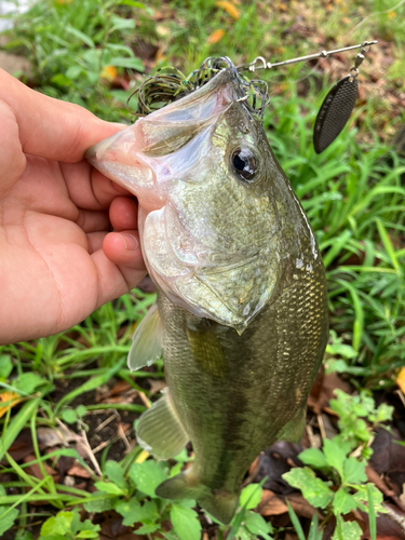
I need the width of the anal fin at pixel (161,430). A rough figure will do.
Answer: 1 inch
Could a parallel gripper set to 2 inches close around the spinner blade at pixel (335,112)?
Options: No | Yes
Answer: Yes
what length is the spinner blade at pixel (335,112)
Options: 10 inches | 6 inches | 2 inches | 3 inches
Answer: 2 inches
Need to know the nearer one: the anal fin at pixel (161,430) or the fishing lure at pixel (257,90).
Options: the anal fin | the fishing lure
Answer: the fishing lure
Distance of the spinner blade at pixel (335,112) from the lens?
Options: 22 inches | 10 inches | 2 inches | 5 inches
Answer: 10 inches
